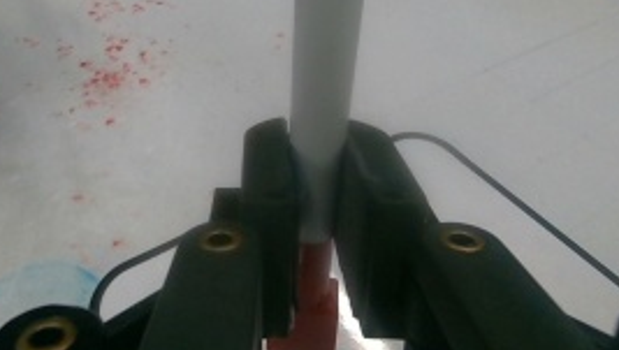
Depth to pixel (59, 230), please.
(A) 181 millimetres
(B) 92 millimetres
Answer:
A
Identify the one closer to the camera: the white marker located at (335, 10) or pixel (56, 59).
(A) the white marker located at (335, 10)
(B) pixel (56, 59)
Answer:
A
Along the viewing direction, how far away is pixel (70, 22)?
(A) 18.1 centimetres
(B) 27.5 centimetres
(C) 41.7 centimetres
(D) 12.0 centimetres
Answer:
B
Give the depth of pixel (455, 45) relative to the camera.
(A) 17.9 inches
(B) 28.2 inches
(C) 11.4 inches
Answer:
C
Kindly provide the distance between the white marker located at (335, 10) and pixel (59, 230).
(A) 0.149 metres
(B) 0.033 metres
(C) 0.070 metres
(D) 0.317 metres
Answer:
A
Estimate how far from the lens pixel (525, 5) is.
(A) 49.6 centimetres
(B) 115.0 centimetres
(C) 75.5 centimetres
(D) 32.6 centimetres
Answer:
D
